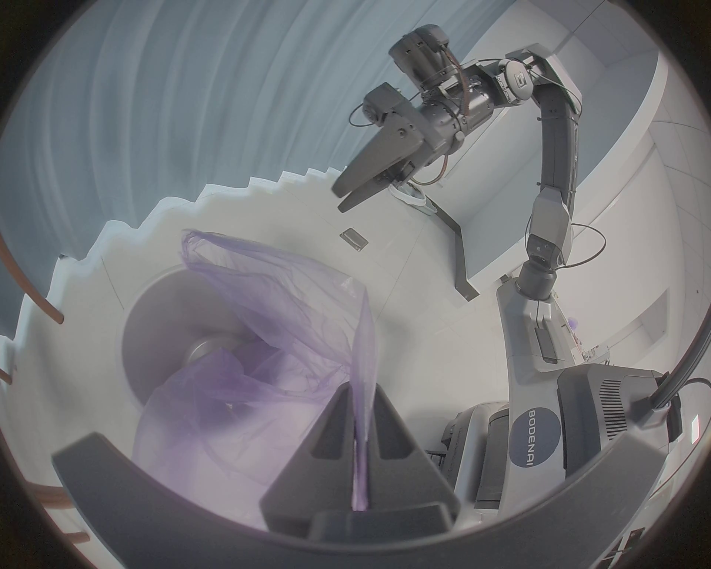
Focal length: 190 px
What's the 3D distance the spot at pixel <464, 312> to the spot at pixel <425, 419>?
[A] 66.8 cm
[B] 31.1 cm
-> [A]
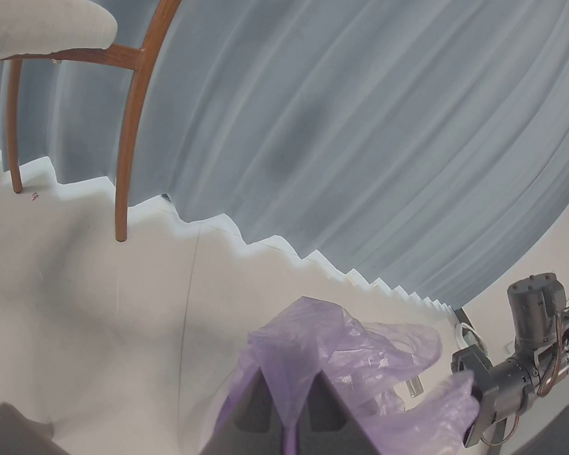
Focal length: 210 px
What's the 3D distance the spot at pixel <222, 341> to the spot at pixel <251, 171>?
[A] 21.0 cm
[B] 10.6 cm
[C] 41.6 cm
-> [C]
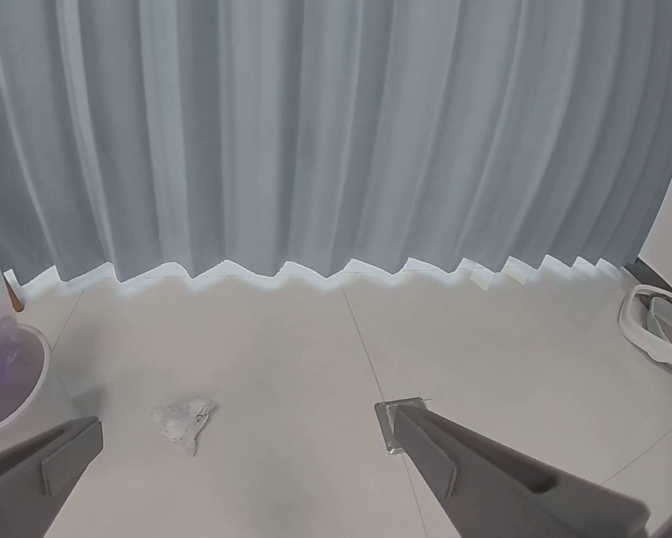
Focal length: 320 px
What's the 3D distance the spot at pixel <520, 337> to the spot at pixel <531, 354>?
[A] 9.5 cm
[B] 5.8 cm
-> [B]
